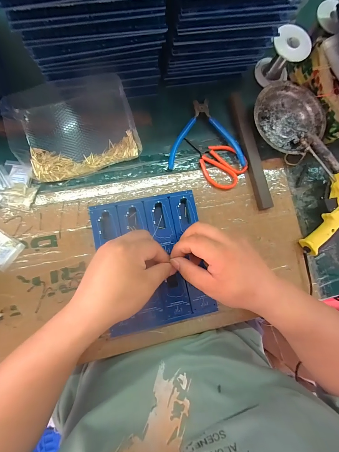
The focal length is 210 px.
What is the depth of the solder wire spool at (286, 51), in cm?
38.5
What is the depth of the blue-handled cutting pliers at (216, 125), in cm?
37.7
